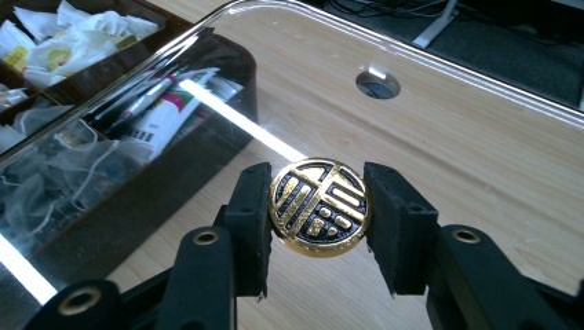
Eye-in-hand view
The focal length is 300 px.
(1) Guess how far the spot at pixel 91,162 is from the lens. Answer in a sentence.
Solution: The distance between the lens and the spot at pixel 91,162 is 0.186 metres.
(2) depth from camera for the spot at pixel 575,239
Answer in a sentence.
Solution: The range from the camera to the spot at pixel 575,239 is 0.233 metres.
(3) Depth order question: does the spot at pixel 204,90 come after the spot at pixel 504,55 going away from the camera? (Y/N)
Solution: N
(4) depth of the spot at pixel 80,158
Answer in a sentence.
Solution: Seen from the camera, the spot at pixel 80,158 lies at a depth of 0.187 metres.
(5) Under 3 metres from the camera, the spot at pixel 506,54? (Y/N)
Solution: Y
